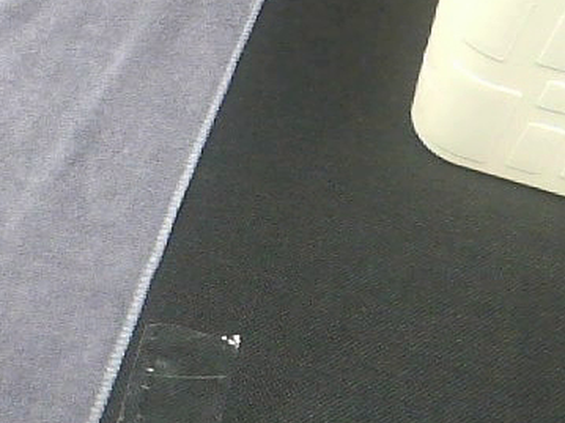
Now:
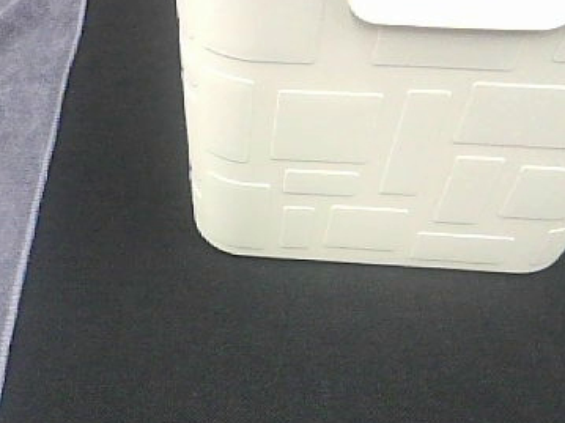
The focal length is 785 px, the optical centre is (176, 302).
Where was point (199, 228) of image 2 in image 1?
[413, 122]
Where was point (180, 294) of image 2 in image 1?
[373, 193]
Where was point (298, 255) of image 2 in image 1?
[522, 179]
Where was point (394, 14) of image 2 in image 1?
out of view
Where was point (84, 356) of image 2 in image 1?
[254, 237]
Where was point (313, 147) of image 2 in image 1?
out of view
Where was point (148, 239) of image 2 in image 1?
[352, 122]
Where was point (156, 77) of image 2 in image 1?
out of view
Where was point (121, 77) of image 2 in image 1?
out of view
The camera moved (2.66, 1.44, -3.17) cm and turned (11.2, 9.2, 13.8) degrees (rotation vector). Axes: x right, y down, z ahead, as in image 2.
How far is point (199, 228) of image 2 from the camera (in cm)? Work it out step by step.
Match in image 1: (413, 122)
Lens distortion: small
Without the rotation = (413, 122) rotated by (-11.2, -9.2, -13.8) degrees = (248, 247)
Parallax in x = 248 - 199 = 49 px
Pixels from centre = 248 - 176 = 72 px
Depth = (focal length * move right - pixels from centre * move ahead) / parallax = (785 * 2.66 - 72 * (-3.17)) / 49 = (2088.1 - (-228.24)) / 49 = 2316.34 / 49 = 47.3 cm
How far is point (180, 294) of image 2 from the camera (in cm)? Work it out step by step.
Match in image 1: (373, 193)
Lens distortion: small
Without the rotation = (373, 193) rotated by (-11.2, -9.2, -13.8) degrees = (230, 319)
Parallax in x = 230 - 180 = 50 px
Pixels from centre = 230 - 176 = 54 px
Depth = (focal length * move right - pixels from centre * move ahead) / parallax = (785 * 2.66 - 54 * (-3.17)) / 50 = (2088.1 - (-171.18)) / 50 = 2259.28 / 50 = 45.2 cm
